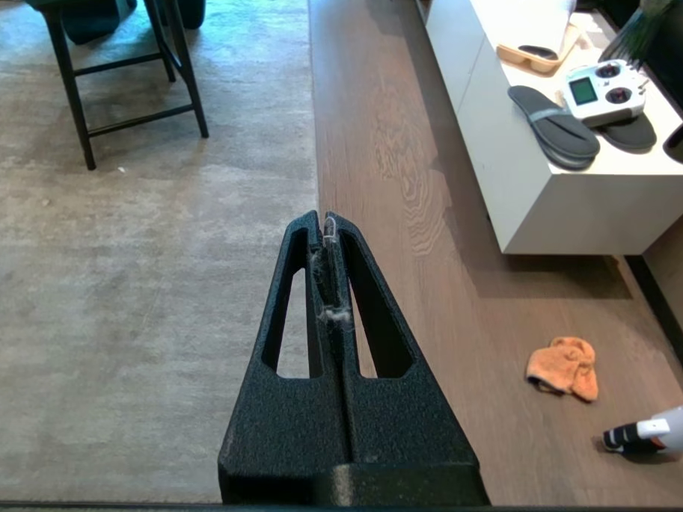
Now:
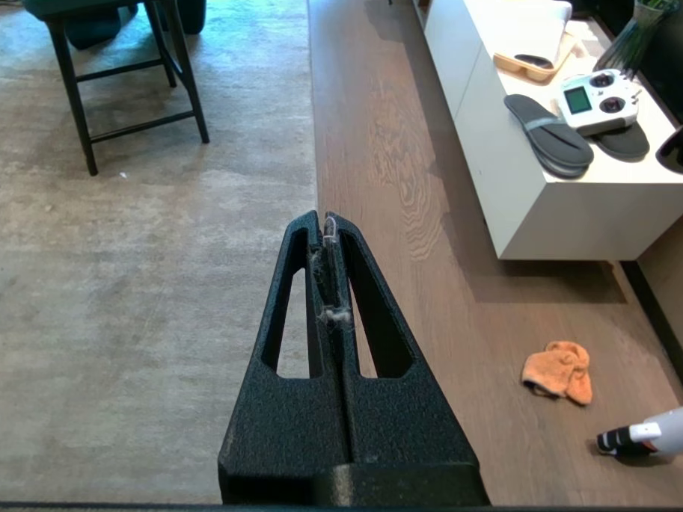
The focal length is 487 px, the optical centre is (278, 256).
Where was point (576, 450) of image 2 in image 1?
[582, 447]
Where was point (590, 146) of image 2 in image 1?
[596, 137]
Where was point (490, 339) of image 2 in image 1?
[494, 335]
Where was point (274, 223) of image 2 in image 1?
[274, 218]
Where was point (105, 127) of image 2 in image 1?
[103, 121]
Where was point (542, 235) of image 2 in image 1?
[547, 229]
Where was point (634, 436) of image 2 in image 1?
[641, 432]
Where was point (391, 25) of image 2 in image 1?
[392, 20]
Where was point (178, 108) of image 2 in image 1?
[177, 102]
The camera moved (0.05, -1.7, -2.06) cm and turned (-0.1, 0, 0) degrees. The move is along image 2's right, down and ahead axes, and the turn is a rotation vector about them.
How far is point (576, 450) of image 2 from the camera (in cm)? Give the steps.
Same point in image 1: (582, 447)
Lens distortion: small
With the camera's turn undone = (582, 447) rotated by (0.1, 0, 0) degrees = (582, 446)
Disparity in x = 582 - 576 = 6 px, too small to triangulate
Estimated depth: about 111.9 cm
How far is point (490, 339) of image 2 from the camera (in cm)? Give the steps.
Same point in image 1: (494, 335)
Lens distortion: small
With the camera's turn undone = (494, 335) rotated by (0.1, 0, 0) degrees = (494, 334)
Disparity in y = 334 - 339 = -5 px, too small to triangulate
Estimated depth: about 128.7 cm
